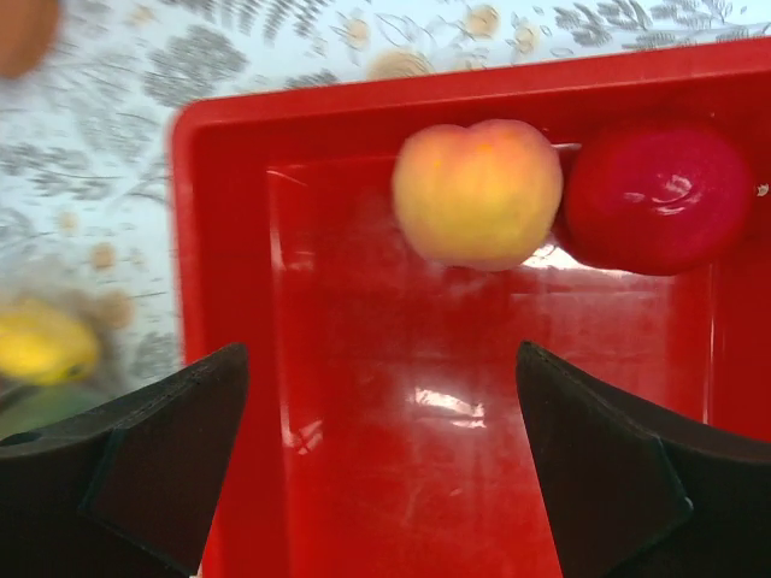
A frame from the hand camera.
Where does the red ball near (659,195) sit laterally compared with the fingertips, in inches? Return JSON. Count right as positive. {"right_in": 4.4}
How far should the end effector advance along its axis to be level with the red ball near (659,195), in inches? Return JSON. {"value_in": 2.9}
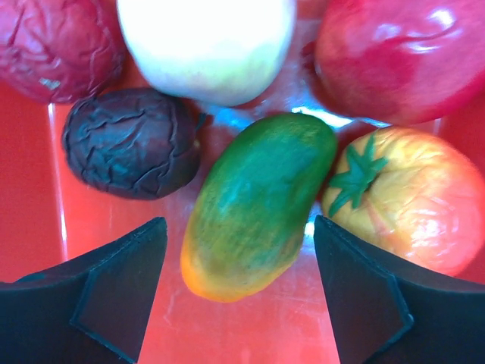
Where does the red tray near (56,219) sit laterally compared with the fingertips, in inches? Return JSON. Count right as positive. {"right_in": -5.4}
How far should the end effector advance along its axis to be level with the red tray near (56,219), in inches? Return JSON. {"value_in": 1.5}
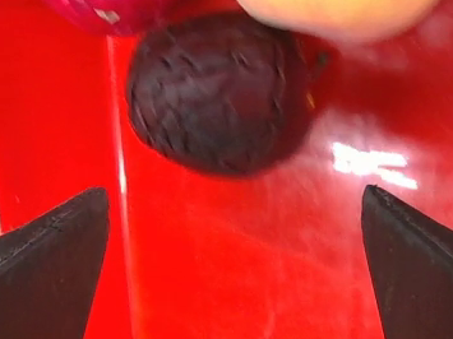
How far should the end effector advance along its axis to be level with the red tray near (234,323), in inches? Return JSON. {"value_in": 0.5}
